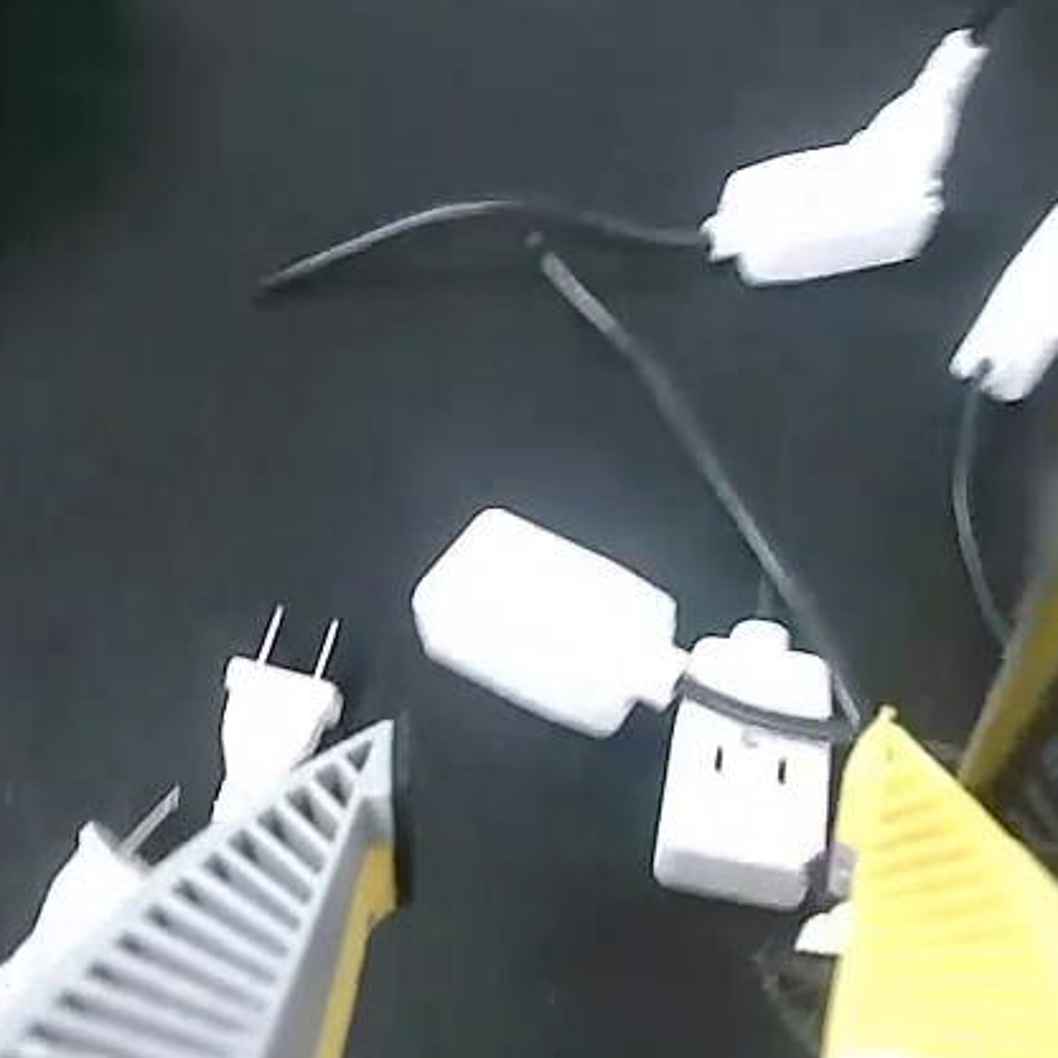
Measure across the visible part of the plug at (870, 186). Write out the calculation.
Physical size ≈ 3.6 cm
Edges: (843, 144), (915, 255)
Apparent size = √((915 − 843)² + (255 − 144)²) = 132 px
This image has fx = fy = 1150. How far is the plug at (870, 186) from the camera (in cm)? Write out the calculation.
Depth = focal length × physical size / apparent size = 1150 × 3.6 / 132 = 31.4 cm
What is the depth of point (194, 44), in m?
0.382
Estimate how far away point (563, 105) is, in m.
0.367
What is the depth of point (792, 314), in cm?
32.1
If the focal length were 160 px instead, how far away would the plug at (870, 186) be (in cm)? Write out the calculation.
Depth = focal length × physical size / apparent size = 160 × 3.6 / 132 = 4.4 cm
